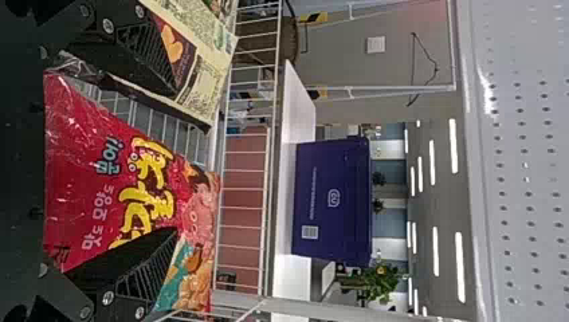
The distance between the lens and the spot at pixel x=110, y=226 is 20 cm.
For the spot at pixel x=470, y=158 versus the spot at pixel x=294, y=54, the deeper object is the spot at pixel x=294, y=54.
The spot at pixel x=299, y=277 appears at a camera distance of 136 cm.
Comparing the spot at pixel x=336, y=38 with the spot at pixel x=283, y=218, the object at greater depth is the spot at pixel x=336, y=38.
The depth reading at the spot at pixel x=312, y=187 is 128 cm.
